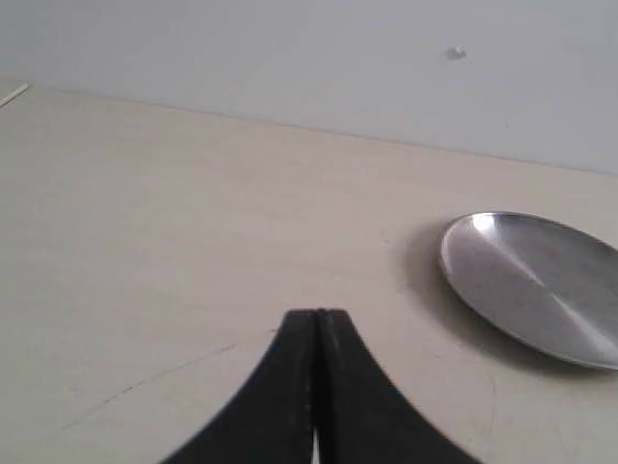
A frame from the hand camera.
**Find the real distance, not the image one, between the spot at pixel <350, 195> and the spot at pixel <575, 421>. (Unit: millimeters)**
approximately 294 millimeters

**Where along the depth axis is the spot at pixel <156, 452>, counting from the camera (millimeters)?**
approximately 308 millimeters

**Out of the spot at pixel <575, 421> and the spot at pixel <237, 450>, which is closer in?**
the spot at pixel <237, 450>

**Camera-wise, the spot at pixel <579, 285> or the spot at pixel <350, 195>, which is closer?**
the spot at pixel <579, 285>

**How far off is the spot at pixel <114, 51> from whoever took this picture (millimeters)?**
approximately 649 millimeters

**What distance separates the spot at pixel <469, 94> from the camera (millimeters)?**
approximately 654 millimeters

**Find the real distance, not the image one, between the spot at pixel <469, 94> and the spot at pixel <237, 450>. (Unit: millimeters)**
approximately 651 millimeters

